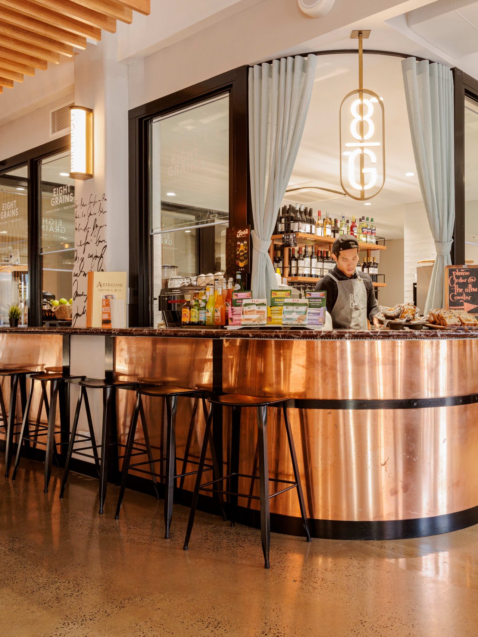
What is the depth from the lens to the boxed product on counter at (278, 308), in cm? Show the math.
Edges: (281, 288), (277, 324)
Actual span across the view ≈ 22.4 cm
Span in the image = √((281 − 277)² + (324 − 288)²) = 36 px
Focal length ≈ 600 px
Depth = focal length × actual span ÷ span in the image = 600 × 22.4 ÷ 36 = 373.3 cm
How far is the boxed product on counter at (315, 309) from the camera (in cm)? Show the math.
Edges: (316, 291), (317, 326)
Actual span across the view ≈ 22.0 cm
Span in the image = √((317 − 316)² + (326 − 291)²) = 35 px
Depth = focal length × actual span ÷ span in the image = 600 × 22.0 ÷ 35 = 377.1 cm
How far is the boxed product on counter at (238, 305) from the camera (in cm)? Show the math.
Edges: (243, 290), (230, 325)
Actual span across the view ≈ 23.9 cm
Span in the image = √((243 − 230)² + (325 − 290)²) = 37 px
Depth = focal length × actual span ÷ span in the image = 600 × 23.9 ÷ 37 = 387.6 cm
